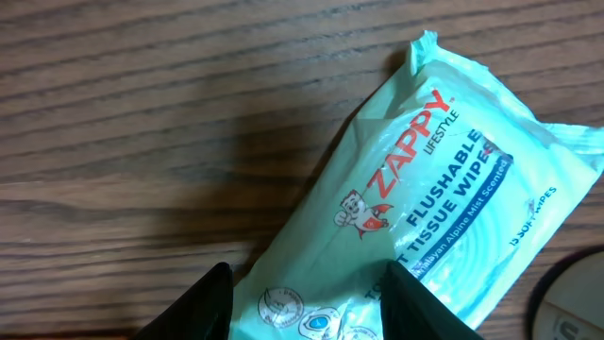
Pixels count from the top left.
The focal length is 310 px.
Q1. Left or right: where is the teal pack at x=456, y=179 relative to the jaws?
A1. Right.

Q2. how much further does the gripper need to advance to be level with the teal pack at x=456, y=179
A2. 0.7 centimetres.

